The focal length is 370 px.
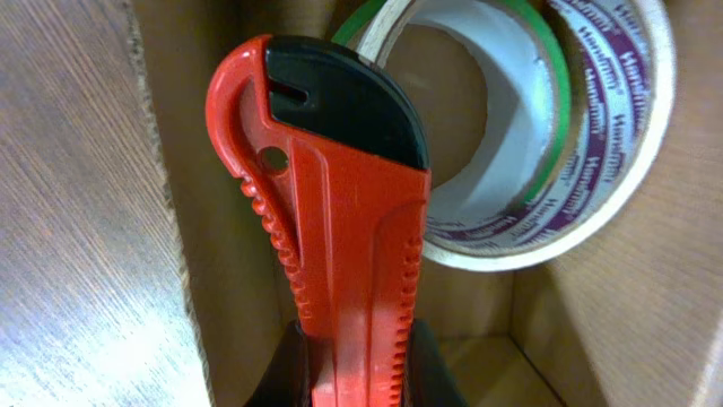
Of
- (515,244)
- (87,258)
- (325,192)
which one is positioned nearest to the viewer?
(325,192)

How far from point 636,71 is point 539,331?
0.414 feet

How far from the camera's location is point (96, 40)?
0.148 m

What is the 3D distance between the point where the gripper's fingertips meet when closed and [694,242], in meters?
0.096

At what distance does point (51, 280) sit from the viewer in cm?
17.8

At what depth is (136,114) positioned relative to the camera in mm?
159

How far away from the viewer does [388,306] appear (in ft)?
0.234

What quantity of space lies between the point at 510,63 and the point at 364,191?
0.349 ft

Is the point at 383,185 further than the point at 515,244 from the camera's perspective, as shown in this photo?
No

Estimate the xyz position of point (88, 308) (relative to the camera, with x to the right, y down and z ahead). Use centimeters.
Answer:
(-13.7, 5.4, 18.5)

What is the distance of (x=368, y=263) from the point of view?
0.068 m

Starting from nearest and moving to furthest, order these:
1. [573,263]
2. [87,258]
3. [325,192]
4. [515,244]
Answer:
[325,192] → [515,244] → [573,263] → [87,258]

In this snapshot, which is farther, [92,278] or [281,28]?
[92,278]

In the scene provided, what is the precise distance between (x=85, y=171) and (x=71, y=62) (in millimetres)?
46

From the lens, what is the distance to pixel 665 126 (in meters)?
0.104

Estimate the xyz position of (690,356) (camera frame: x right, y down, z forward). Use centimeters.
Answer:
(9.5, 4.4, 10.4)

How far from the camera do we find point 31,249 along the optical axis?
0.173 m

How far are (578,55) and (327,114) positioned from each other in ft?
0.340

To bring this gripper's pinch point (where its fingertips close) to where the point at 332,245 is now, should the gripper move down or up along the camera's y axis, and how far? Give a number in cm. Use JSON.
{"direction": "up", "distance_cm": 2.7}

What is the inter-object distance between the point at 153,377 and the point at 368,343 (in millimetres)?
186

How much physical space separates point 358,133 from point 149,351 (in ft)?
0.650

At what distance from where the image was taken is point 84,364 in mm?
195

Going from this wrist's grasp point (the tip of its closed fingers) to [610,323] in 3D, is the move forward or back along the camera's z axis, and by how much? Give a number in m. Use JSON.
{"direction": "forward", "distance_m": 0.038}

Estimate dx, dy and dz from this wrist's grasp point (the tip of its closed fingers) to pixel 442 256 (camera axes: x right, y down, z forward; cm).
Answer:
(2.6, -1.9, 1.7)

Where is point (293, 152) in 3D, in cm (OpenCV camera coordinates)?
(-1.1, -0.8, 6.2)

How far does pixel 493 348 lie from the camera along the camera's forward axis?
203 mm
